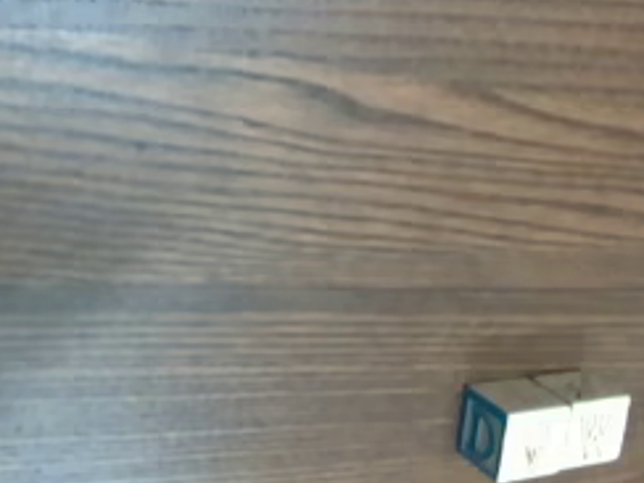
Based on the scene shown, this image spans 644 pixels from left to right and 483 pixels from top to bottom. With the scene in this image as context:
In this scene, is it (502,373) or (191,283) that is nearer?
(191,283)

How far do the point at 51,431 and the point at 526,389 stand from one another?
0.18 m

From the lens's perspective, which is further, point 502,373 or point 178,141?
point 502,373

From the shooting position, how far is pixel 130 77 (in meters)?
0.26

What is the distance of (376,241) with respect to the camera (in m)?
0.30

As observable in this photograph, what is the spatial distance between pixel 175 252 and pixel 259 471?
0.295ft

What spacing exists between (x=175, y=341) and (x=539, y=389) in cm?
14.6

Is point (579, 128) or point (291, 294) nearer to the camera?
point (291, 294)

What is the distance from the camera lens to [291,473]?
0.31 meters

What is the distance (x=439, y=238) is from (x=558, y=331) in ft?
0.25

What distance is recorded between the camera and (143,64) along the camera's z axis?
0.840ft

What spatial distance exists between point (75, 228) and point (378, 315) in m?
0.11

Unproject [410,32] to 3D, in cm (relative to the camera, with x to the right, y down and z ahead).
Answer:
(2.9, -6.8, 29.0)

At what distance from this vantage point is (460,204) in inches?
12.39

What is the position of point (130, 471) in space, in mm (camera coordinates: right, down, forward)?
(-65, 78, 284)

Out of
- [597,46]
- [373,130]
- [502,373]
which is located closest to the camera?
[373,130]

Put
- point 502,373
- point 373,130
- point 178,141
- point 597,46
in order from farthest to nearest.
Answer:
point 502,373, point 597,46, point 373,130, point 178,141

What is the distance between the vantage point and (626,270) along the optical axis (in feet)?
1.18

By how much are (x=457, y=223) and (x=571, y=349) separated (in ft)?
0.28

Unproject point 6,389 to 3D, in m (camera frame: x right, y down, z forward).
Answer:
(-0.097, 0.046, 0.260)

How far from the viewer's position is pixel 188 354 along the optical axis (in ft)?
0.93

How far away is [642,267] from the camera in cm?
36.2

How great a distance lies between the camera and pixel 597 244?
348 millimetres
